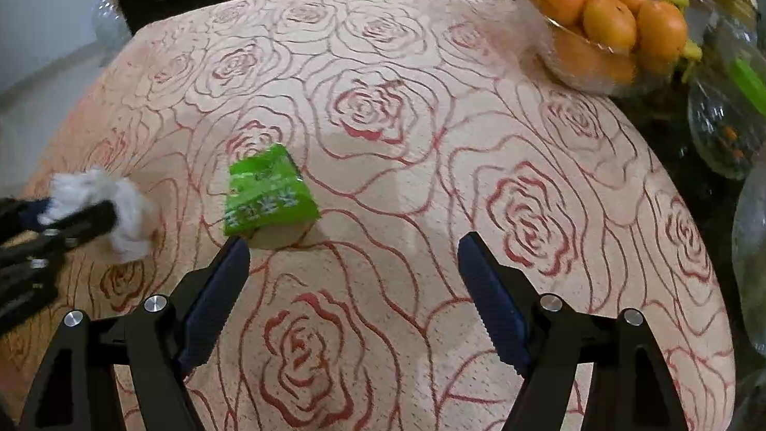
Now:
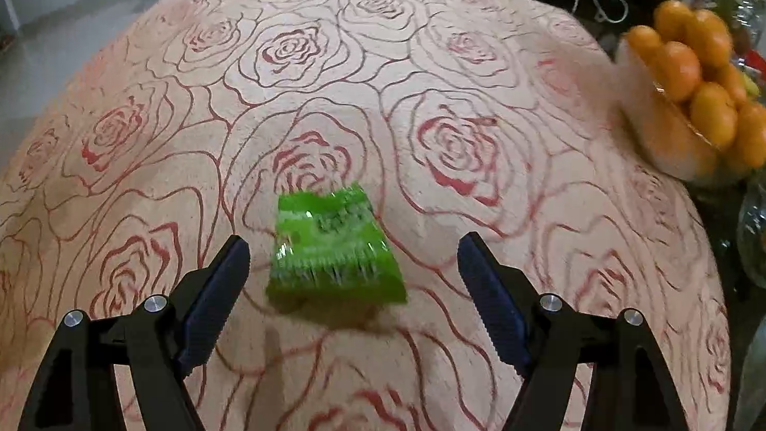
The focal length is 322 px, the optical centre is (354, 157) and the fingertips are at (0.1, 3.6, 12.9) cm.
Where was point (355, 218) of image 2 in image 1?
[278, 165]
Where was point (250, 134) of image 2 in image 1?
[207, 133]
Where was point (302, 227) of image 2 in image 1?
[244, 181]
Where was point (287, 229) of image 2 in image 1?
[235, 185]
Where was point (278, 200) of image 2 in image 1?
[230, 170]
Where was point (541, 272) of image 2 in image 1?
[447, 186]
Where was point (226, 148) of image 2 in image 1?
[191, 146]
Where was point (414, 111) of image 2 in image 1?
[332, 89]
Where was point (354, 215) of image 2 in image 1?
[277, 163]
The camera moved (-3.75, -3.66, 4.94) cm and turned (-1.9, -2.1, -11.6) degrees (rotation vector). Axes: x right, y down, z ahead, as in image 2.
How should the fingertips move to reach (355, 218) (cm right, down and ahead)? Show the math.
Same point in image 1: (278, 165)
Lens distortion: small
With the camera's turn undone = (278, 165) rotated by (1.9, 2.1, 11.6) degrees = (291, 140)
Parallax in y = 140 - 218 = -78 px
Pixels from centre = 140 - 157 = -17 px
Depth = (focal length · move down - pixels from centre · move ahead) / parallax = (322 · (-3.66) - (-17) · 4.94) / (-78) = (-1178.52 - (-83.98)) / (-78) = -1094.54 / (-78) = 14.0 cm
Right of the camera = (x - centre x) · depth / focal length = (355 - 354) · 14.0 / 322 = 0.0 cm
Down from the camera = (y - centre y) · depth / focal length = (218 - 157) · 14.0 / 322 = 2.7 cm
Offset = (right, down, depth) - fingertips = (0.0, 2.7, 14.0) - (0.1, 3.6, 12.9) = (-0.1, -0.9, 1.1) cm
Between the fingers? maybe
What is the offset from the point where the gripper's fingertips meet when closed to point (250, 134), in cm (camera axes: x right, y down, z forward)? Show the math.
Same point in image 1: (207, 133)
Lens distortion: too large to triangulate
Depth ≈ 19.8 cm
Right of the camera ≈ -6.6 cm
Down from the camera ≈ -1.5 cm
Offset = (right, down, depth) - fingertips = (-6.6, -1.5, 19.8) - (0.1, 3.6, 12.9) = (-6.7, -5.1, 6.9) cm
Between the fingers? no
